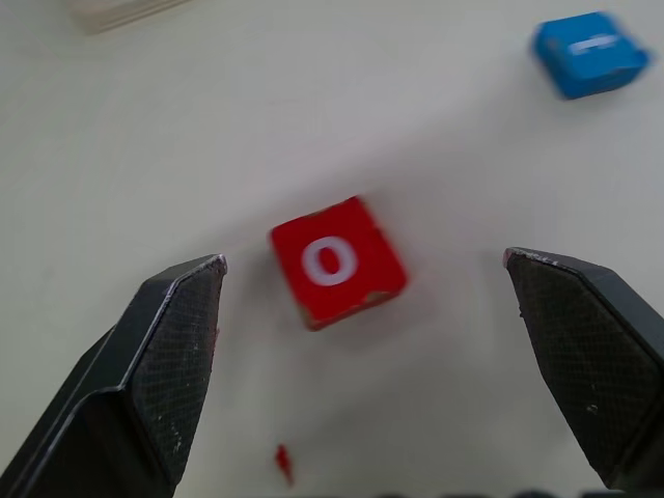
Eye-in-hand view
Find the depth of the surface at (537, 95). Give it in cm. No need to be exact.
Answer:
15
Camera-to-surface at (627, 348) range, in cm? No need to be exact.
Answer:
6
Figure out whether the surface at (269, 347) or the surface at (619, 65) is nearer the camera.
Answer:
surface at (269, 347)
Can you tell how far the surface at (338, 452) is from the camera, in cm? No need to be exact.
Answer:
10
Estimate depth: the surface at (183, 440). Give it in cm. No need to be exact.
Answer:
7
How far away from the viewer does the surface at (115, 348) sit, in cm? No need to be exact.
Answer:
6
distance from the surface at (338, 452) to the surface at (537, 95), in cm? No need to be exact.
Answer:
14
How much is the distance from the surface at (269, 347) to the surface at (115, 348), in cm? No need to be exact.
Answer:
5
